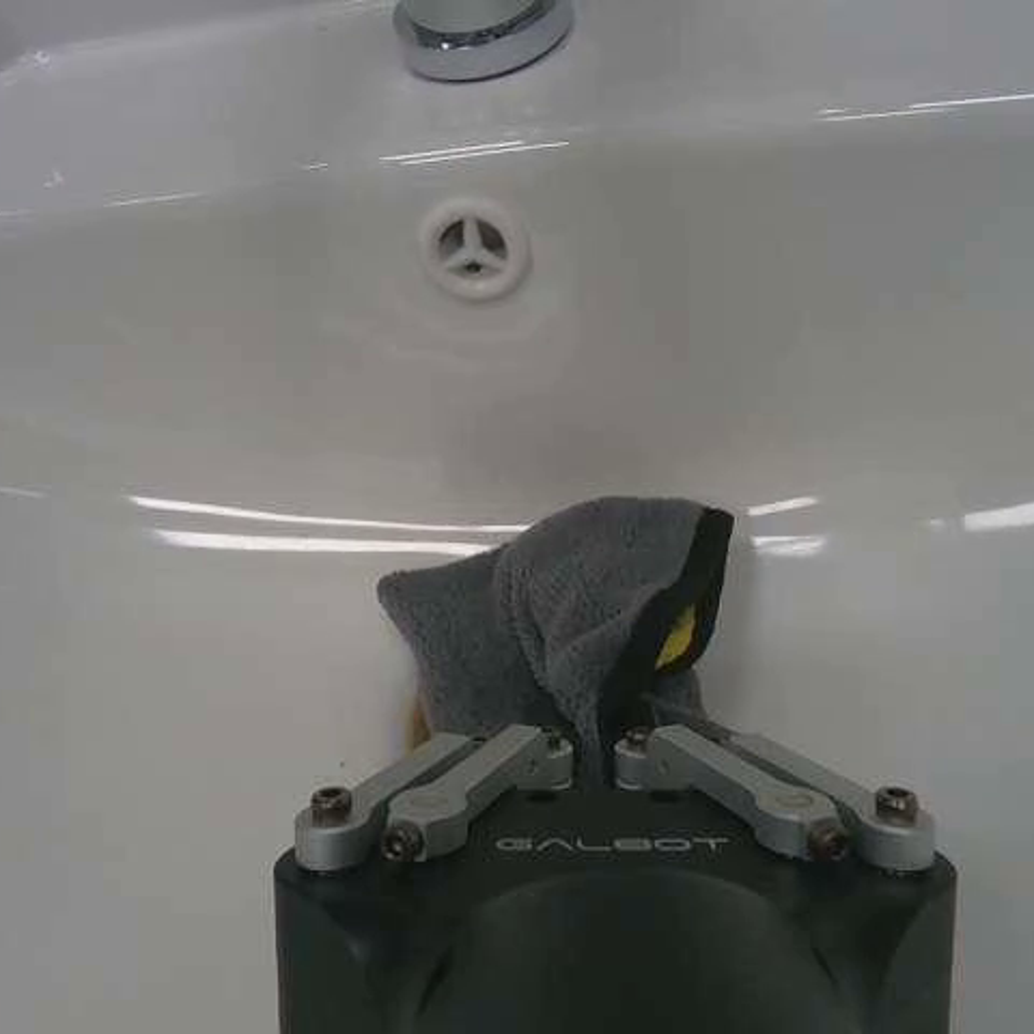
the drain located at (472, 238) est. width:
2.8 cm.
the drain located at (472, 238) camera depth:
21.8 cm.
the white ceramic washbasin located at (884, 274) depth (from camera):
21.1 cm.
